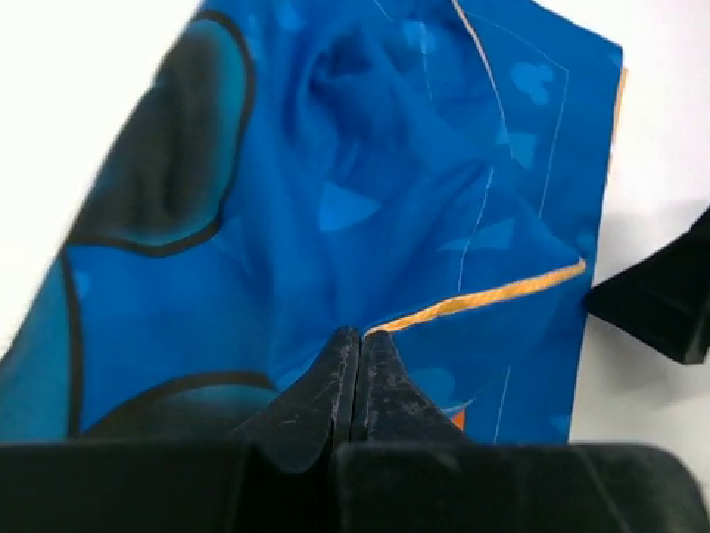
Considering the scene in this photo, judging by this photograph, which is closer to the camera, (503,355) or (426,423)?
(426,423)

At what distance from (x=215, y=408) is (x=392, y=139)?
0.588ft

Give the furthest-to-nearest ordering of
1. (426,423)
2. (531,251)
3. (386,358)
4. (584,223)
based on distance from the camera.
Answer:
(584,223) → (531,251) → (386,358) → (426,423)

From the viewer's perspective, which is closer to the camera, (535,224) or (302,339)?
(302,339)

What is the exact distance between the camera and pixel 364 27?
37.8 centimetres

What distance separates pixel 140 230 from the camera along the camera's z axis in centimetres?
29.4

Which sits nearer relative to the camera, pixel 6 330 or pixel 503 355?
pixel 6 330

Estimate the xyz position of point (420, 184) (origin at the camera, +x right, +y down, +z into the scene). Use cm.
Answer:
(3.8, -4.7, 33.3)

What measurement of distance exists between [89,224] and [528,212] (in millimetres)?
241

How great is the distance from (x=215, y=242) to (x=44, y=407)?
0.355 ft

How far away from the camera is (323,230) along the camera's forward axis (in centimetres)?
31.9

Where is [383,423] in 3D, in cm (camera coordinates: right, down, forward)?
(0.4, 2.4, 8.6)

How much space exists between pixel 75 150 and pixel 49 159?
1.3cm

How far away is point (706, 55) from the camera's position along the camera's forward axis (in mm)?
502

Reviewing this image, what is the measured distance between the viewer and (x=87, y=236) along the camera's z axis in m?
0.289

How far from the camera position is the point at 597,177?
40.1 centimetres

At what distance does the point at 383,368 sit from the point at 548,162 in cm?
32.1

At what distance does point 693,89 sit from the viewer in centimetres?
47.7

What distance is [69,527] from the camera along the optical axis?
0.032 m

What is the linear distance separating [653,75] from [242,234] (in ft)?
1.230

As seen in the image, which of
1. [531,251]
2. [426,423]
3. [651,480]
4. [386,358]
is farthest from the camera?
[531,251]

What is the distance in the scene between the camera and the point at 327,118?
1.135 feet

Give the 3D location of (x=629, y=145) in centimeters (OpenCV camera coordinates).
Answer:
(20.9, -9.2, 42.6)
